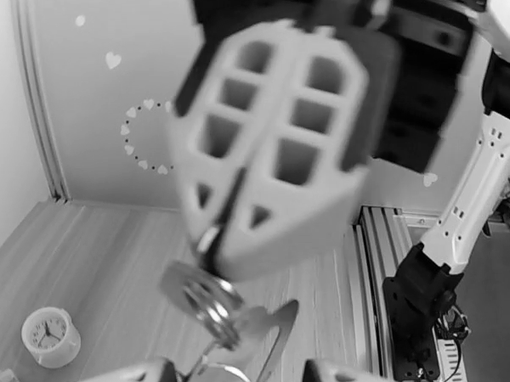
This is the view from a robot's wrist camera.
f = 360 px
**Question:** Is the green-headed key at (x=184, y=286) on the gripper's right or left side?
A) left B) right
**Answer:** A

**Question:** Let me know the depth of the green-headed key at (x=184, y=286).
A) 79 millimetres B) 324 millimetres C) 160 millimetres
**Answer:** A

